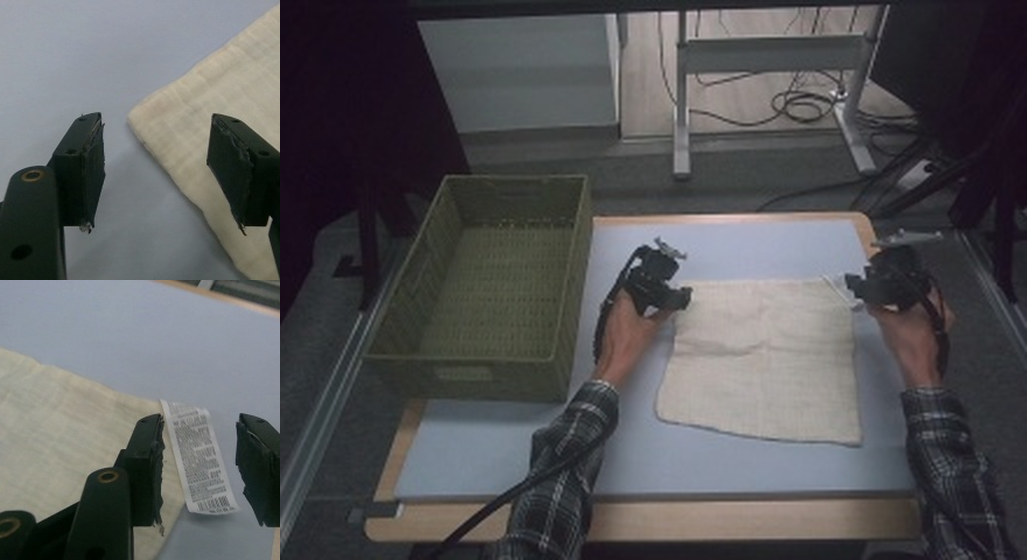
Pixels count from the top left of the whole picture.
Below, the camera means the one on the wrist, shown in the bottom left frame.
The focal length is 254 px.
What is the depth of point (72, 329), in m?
0.222
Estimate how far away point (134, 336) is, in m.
0.220
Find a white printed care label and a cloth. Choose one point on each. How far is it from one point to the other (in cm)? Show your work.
White printed care label: pixel (199, 458), depth ≈ 16.9 cm
Cloth: pixel (19, 438), depth ≈ 17.1 cm
Difference across the image ≈ 12.3 cm
Depth difference = 17.1 - 16.9 = 0.2 cm
Straight-line distance = √(difference across the image² + depth difference²) = √(12.3² + 0.2²) = 12.3 cm
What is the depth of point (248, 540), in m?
0.147
